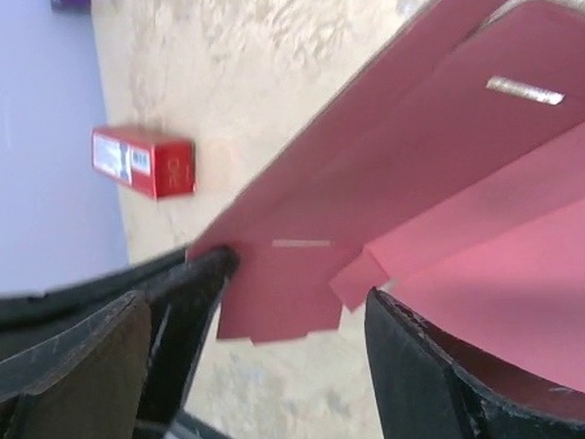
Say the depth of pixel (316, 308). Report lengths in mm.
274 millimetres
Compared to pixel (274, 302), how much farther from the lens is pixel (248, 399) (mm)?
177 millimetres
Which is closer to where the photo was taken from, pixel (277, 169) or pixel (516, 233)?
Pixel (277, 169)
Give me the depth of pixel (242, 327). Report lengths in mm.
250 millimetres
